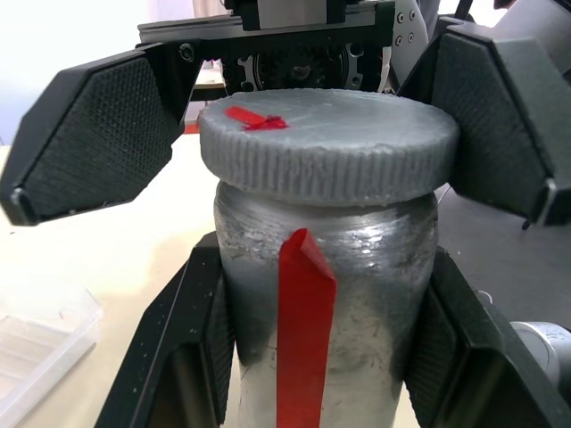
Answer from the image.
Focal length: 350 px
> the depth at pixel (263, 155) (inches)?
2in
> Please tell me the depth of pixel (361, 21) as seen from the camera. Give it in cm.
10cm
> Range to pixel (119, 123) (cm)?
7cm
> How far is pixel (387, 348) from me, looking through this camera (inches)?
3in
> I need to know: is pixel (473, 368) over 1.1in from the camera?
yes
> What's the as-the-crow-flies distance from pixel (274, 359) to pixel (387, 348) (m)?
0.02m
